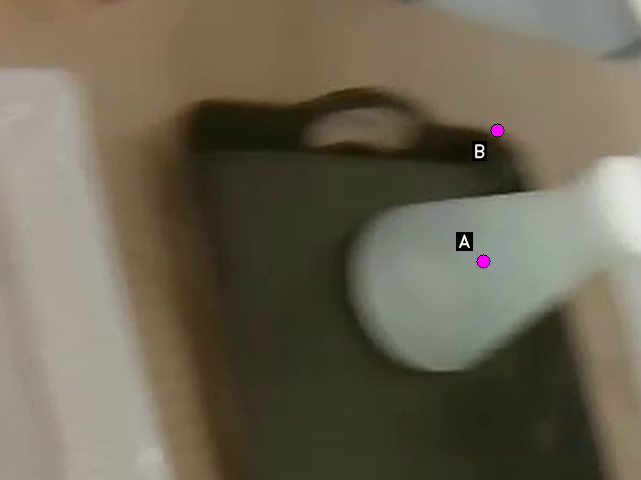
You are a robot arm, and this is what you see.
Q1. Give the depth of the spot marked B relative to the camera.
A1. 62cm

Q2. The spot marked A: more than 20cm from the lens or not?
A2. yes

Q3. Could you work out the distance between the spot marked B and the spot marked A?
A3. 23cm

